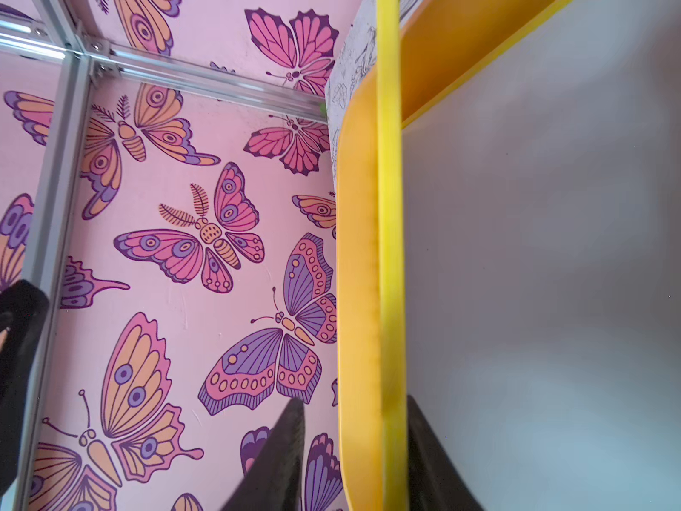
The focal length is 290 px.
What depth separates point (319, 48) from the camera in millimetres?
487

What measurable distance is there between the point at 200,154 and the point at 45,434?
15.70 inches

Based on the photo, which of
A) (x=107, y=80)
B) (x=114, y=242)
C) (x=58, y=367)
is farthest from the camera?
(x=107, y=80)

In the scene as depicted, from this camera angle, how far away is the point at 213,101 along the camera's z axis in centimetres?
52.9

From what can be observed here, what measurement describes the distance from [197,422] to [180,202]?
0.304m

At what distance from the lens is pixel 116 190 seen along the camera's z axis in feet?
1.430

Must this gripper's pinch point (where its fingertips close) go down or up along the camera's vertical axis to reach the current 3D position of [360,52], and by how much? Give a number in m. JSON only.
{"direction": "up", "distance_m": 0.318}

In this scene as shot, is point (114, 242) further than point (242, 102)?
No

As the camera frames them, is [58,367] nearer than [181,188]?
Yes

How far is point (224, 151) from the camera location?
513mm

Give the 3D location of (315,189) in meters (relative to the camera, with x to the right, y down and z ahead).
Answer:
(-0.048, -0.120, 0.562)

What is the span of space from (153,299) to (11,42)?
0.393 m

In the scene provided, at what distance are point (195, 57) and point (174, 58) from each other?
0.114 ft

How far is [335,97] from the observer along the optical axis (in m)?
0.487

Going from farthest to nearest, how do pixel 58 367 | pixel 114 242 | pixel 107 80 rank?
pixel 107 80 > pixel 114 242 > pixel 58 367

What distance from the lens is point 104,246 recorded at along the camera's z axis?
0.414 m

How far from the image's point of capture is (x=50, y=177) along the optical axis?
386 mm

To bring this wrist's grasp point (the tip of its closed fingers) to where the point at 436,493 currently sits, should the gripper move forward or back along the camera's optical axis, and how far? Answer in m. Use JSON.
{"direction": "back", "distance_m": 0.037}

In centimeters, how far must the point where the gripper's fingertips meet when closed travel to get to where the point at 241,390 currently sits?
39.4

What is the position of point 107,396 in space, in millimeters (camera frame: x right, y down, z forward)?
(-296, 167, 377)

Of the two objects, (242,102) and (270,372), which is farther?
(242,102)

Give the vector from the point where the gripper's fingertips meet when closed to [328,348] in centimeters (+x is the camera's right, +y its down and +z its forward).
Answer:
(-2.4, 10.0, 39.9)

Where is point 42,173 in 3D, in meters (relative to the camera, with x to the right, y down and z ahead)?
(-0.387, -0.100, 0.383)

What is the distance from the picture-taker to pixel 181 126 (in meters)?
0.495

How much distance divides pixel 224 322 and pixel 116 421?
16.2 centimetres

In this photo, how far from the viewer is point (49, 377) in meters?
0.362

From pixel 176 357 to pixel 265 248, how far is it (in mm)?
197
